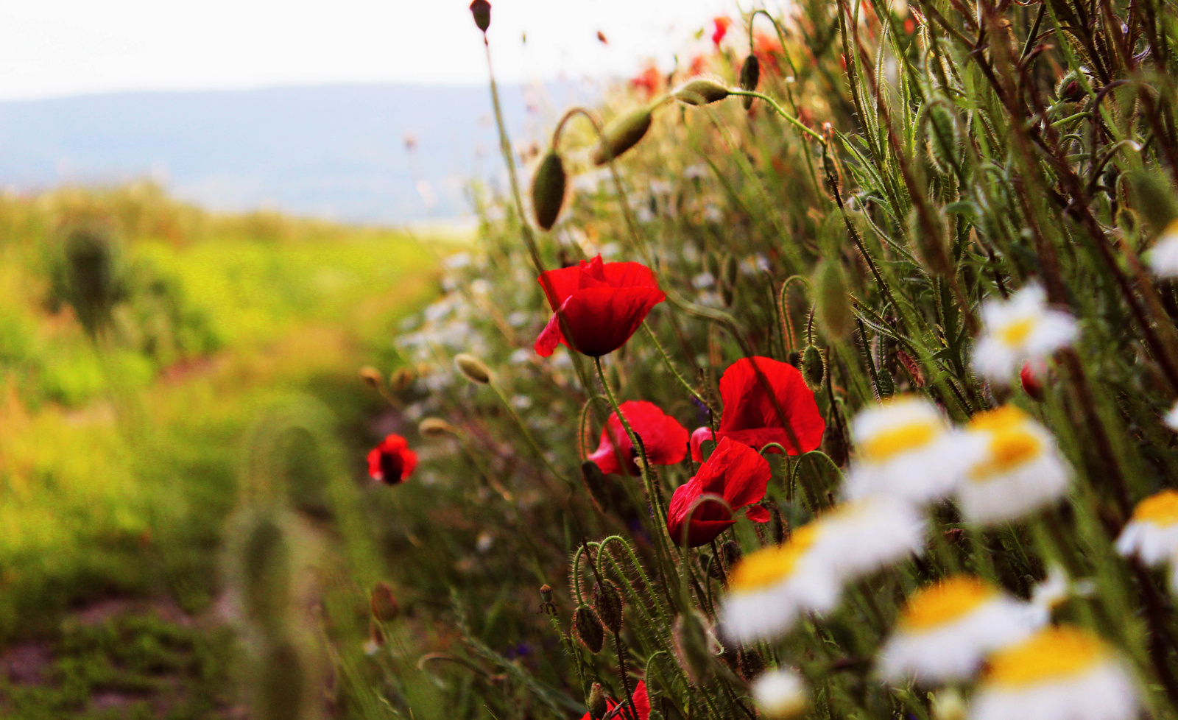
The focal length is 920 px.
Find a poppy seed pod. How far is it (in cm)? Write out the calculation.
Position in the image: (832, 300)
Opposite edges: (830, 258), (833, 337)
Span in the image = √((833 - 830)² + (337 - 258)²) = 79 px
Physical span ≈ 2.2 cm
Depth = focal length · physical span / span in the image = 920 · 2.2 / 79 = 25.6 cm
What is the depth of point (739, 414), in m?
0.352
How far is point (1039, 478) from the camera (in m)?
0.165
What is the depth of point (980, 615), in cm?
16.3
